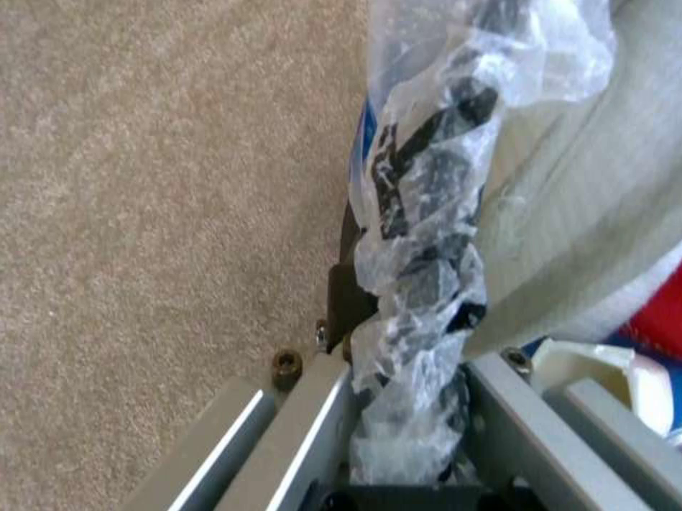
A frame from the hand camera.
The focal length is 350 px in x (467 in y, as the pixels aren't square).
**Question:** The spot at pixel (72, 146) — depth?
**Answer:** About 35.7 cm from the camera.

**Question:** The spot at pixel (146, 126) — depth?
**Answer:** About 37.0 cm from the camera.

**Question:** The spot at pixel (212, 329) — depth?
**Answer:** About 35.1 cm from the camera.

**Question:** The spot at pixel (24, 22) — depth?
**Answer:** About 36.8 cm from the camera.

